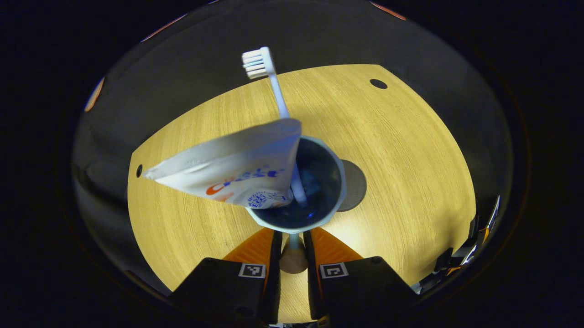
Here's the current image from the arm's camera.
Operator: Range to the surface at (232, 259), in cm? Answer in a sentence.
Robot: The camera sees the surface at (232, 259) at a depth of 7.0cm.
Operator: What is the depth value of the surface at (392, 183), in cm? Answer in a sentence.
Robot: Looking through the camera, the surface at (392, 183) is about 24.2cm away.
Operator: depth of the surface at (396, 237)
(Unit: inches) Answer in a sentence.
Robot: From where the picture was taken, the surface at (396, 237) is about 8.0in away.
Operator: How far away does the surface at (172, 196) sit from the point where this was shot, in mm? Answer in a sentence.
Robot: From the lens, the surface at (172, 196) is about 286mm away.
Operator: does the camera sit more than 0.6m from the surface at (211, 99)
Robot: Nope.
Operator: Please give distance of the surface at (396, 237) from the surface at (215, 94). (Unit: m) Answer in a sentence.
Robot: The distance separating the surface at (396, 237) and the surface at (215, 94) is roughly 0.615m.
